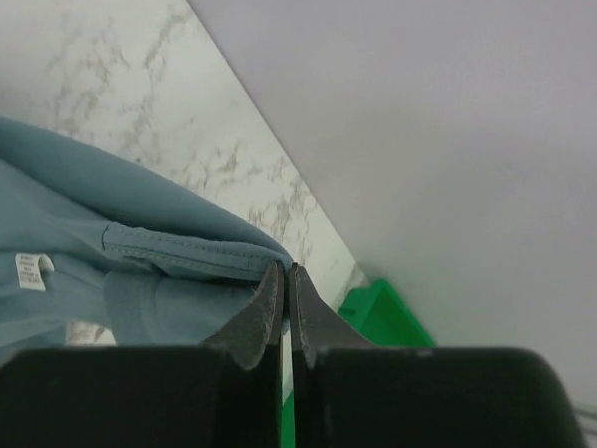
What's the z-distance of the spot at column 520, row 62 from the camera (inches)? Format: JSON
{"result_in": 12.1}

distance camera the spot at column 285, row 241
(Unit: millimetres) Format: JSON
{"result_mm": 535}

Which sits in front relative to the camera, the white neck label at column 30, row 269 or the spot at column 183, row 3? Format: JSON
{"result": "white neck label at column 30, row 269"}

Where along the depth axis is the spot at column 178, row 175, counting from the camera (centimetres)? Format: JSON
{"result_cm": 44.4}

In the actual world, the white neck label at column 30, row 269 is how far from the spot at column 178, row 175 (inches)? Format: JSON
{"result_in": 8.7}

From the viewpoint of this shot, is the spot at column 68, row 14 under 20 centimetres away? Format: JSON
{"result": false}

